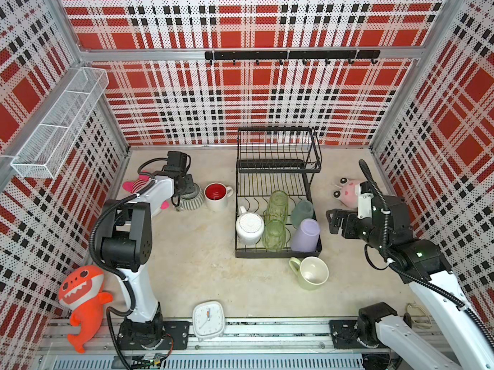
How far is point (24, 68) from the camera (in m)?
0.70
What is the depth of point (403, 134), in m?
1.07
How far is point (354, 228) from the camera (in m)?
0.65
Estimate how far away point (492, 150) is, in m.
0.69
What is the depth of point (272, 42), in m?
0.91
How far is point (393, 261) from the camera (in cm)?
49.7
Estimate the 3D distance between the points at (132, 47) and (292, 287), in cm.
96.2
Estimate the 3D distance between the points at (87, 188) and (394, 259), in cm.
99.5
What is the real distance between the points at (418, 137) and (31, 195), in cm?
127.9
